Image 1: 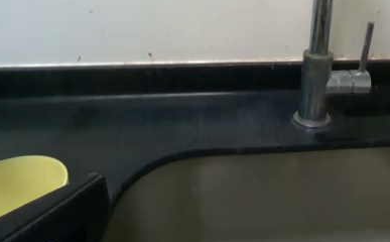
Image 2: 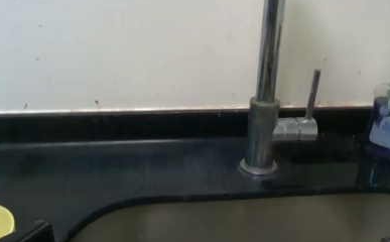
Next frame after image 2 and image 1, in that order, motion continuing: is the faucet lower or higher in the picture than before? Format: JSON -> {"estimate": "higher"}
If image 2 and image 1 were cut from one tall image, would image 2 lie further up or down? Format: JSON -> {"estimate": "up"}
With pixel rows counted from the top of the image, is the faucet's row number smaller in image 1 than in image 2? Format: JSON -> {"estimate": "yes"}
